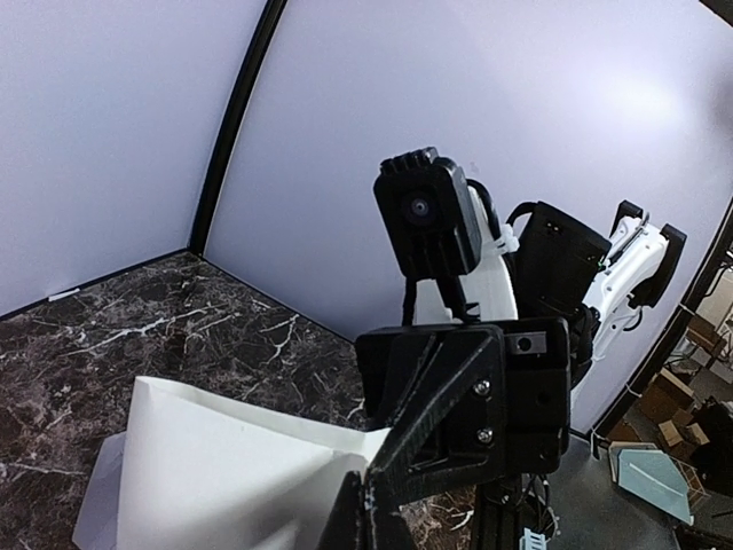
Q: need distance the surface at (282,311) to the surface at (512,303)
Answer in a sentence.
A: The surface at (282,311) and the surface at (512,303) sit about 62.7 cm from each other.
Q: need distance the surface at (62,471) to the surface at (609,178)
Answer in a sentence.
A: The surface at (62,471) and the surface at (609,178) sit about 90.0 cm from each other.
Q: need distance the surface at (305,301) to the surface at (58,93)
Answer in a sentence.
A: The surface at (305,301) and the surface at (58,93) sit about 63.0 cm from each other.
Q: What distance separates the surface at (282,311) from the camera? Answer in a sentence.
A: The distance from the camera to the surface at (282,311) comes out to 76.2 cm.
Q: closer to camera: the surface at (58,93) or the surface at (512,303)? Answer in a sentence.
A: In the comparison between the surface at (58,93) and the surface at (512,303), the closer to the camera is the surface at (512,303).
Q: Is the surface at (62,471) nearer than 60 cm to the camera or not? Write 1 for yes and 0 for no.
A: 1
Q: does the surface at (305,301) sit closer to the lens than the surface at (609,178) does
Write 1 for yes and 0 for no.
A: 0
